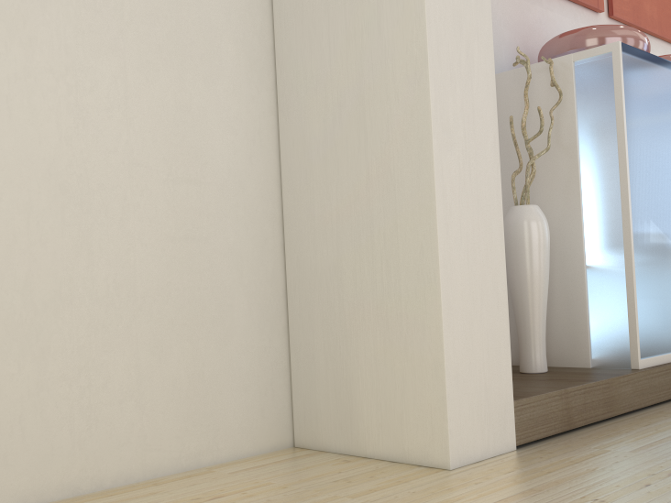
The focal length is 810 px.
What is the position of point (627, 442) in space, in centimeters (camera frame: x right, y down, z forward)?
(98, 64, 268)

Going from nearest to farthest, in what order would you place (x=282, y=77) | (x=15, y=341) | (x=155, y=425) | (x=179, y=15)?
(x=15, y=341)
(x=155, y=425)
(x=179, y=15)
(x=282, y=77)

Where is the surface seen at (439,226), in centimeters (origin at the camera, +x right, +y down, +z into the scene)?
(32, -8, 246)

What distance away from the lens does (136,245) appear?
2.57 m

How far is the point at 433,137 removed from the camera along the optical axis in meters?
2.47

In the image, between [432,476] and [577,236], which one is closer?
[432,476]

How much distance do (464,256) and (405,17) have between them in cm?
77

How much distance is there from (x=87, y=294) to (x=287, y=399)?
0.86 meters

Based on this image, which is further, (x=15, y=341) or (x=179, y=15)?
(x=179, y=15)

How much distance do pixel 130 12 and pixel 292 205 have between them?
0.84 meters

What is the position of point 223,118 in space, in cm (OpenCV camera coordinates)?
(-39, -46, 283)

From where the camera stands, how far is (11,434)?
7.40ft

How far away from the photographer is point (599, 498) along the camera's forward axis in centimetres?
201

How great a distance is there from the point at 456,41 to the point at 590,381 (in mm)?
1389

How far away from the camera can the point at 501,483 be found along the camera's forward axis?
2.23m

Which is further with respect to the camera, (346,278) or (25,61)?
(346,278)

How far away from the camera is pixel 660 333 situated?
3535 millimetres

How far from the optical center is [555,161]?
3.66m

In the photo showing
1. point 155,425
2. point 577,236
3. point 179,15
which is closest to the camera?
point 155,425

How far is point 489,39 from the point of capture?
2720 millimetres

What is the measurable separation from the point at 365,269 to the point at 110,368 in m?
0.86

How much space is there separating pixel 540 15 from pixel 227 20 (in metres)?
2.09

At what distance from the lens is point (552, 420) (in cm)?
283
